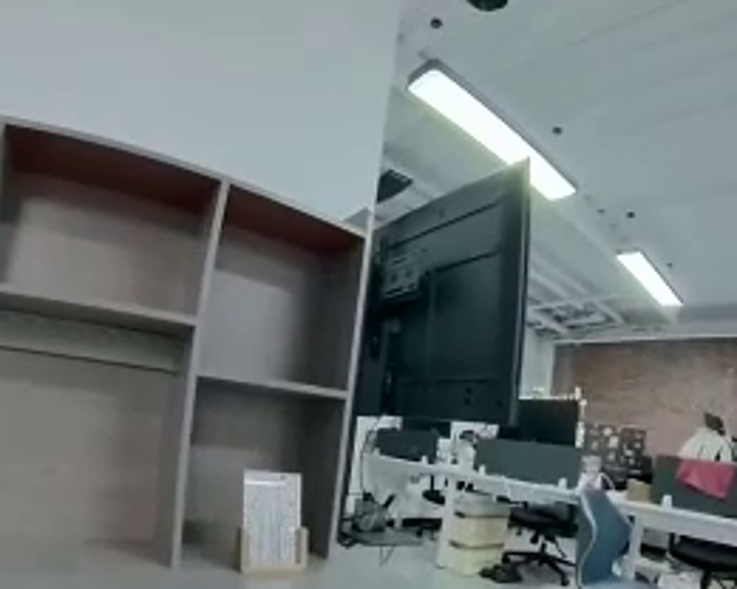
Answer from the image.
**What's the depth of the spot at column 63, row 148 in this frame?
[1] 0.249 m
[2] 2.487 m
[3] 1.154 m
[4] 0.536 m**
[4]

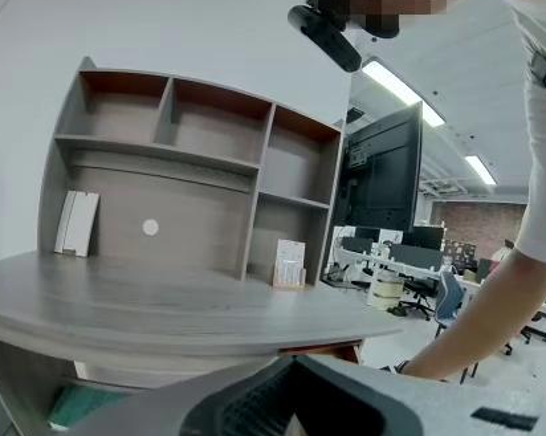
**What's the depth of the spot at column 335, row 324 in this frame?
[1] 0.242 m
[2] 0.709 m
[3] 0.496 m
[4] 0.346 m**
[4]

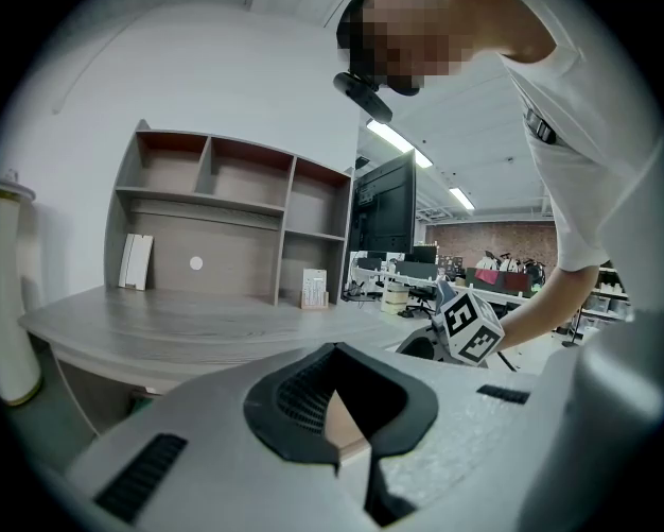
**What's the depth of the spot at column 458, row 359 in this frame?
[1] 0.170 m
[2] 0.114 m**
[1]

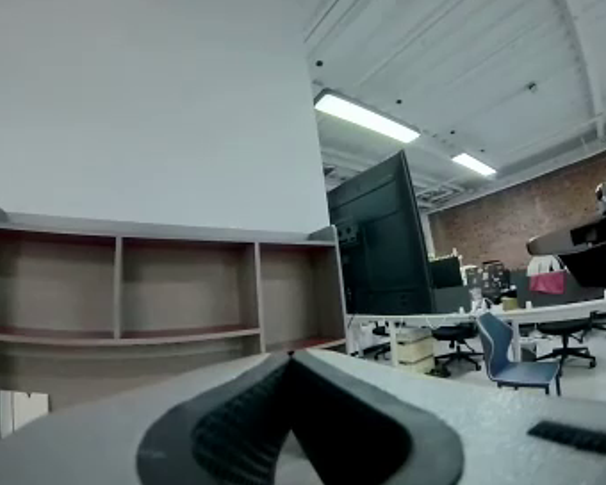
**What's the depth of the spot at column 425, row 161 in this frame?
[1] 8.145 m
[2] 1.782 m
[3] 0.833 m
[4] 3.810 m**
[4]

